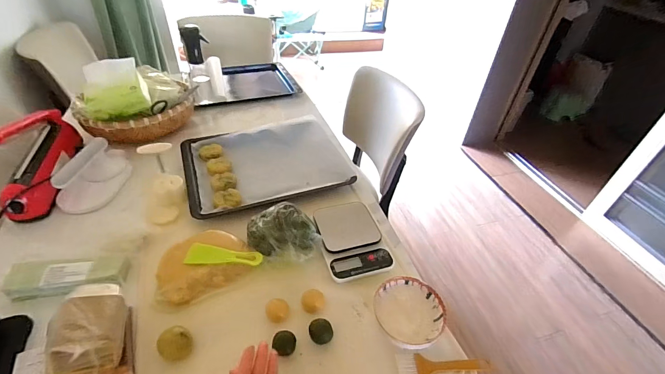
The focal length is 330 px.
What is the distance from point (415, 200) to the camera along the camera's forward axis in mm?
1937

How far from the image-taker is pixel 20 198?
66.5 centimetres

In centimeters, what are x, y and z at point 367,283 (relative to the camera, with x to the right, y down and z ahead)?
(6.5, 18.1, 61.6)

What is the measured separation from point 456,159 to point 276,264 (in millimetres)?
1853

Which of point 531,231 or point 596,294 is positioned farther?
point 531,231

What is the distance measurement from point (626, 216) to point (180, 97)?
2.198 meters

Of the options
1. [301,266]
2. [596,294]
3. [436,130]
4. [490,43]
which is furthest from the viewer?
[436,130]

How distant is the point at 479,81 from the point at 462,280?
50.98 inches

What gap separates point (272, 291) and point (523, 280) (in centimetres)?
138.3

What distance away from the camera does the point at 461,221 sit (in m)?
1.780

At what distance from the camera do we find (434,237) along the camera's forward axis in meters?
1.688

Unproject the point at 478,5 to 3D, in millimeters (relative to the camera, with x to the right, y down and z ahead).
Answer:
(910, -1132, 2041)

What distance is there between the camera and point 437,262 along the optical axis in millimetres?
1584

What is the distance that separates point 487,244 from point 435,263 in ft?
0.991

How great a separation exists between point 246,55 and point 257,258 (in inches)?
53.22

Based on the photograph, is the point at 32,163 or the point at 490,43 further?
the point at 490,43

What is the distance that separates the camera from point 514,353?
1.260 m

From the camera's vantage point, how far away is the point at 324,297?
22.82 inches

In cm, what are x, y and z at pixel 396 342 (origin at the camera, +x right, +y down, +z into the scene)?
(9.8, 24.0, 50.5)

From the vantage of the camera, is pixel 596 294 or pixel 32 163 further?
pixel 596 294

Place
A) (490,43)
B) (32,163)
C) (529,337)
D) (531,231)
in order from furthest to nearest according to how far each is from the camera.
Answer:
(490,43) → (531,231) → (529,337) → (32,163)

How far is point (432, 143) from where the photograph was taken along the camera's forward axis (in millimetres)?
2279

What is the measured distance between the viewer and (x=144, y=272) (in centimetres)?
61.1
